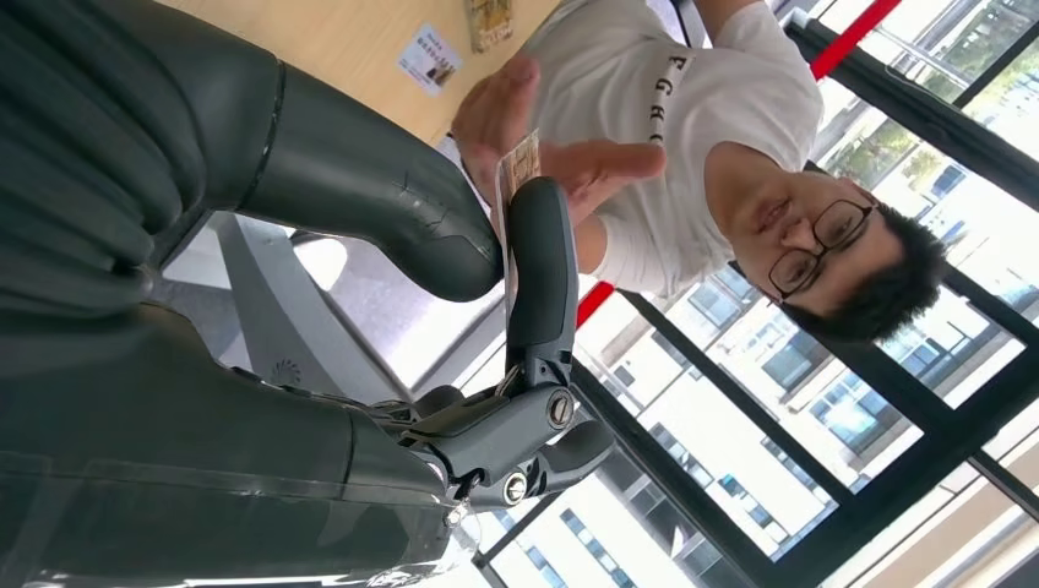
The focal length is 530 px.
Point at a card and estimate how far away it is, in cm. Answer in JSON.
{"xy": [430, 61], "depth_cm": 58.6}
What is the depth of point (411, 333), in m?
2.969
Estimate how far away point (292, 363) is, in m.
1.311
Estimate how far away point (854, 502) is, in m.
2.795
